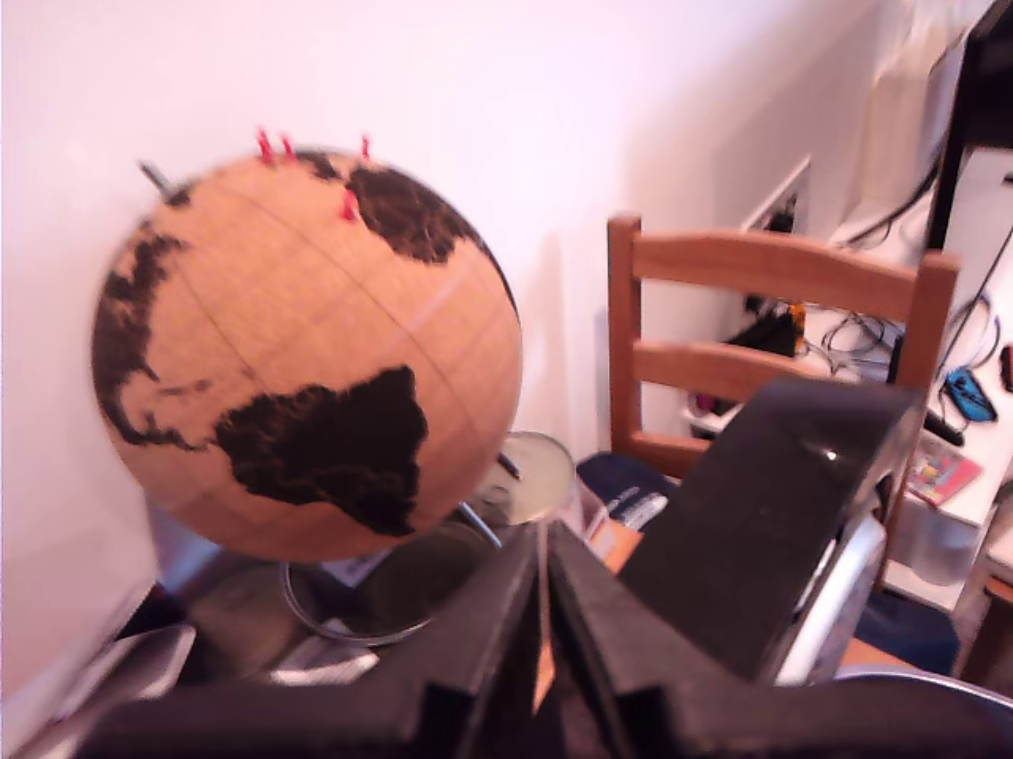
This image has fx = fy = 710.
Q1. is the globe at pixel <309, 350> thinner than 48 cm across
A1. Yes

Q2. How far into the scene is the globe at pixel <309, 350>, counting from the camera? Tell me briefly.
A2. The distance from the camera to the globe at pixel <309, 350> is 0.316 m.

